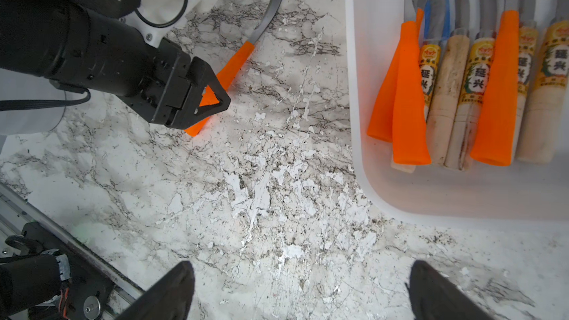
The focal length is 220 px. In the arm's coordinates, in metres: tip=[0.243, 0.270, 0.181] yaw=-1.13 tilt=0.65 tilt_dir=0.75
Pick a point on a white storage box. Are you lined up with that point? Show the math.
White storage box: at (362, 157)
Going straight down, the gripper lands at: (330, 217)
Gap right in the picture ≈ 0.034 m
Gap up in the picture ≈ 0.057 m
Picture right, in the arm's axes = (cos(yaw), sin(yaw)) = (cos(-1.13), sin(-1.13)) = (0.427, -0.904)
Picture up, in the arm's axes = (-sin(yaw), cos(yaw)) = (0.904, 0.427)
Move = gap right * picture right + gap up * picture up = 0.034 * (0.427, -0.904) + 0.057 * (0.904, 0.427) = (0.066, -0.006) m
Target = tip + move = (0.243, 0.270) + (0.066, -0.006) = (0.309, 0.264) m
Length of the move = sqrt(0.066^2 + (-0.006)^2) = 0.066 m
Lined up (within 0.02 m)? 0.066 >= 0.02, so no
